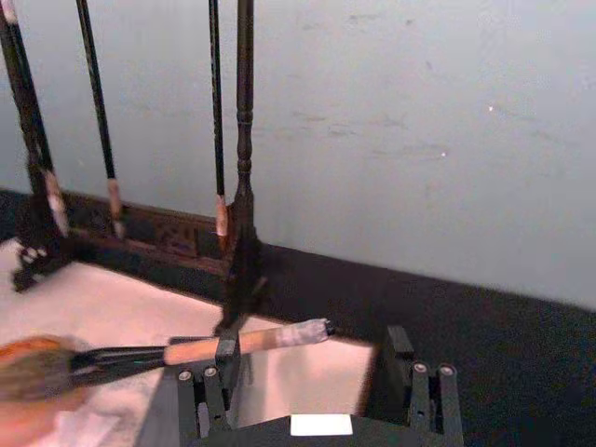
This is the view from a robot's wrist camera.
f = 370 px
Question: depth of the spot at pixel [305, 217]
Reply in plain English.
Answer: In camera coordinates, the spot at pixel [305, 217] has a depth of 49.8 centimetres.

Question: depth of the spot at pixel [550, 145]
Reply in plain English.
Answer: In camera coordinates, the spot at pixel [550, 145] has a depth of 36.9 centimetres.

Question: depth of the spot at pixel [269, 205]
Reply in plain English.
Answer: In camera coordinates, the spot at pixel [269, 205] has a depth of 51.0 centimetres.

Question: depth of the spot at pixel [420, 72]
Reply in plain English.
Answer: In camera coordinates, the spot at pixel [420, 72] has a depth of 38.2 centimetres.

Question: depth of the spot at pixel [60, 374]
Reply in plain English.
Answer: In camera coordinates, the spot at pixel [60, 374] has a depth of 26.1 centimetres.

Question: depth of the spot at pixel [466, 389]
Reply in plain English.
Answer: In camera coordinates, the spot at pixel [466, 389] has a depth of 31.0 centimetres.

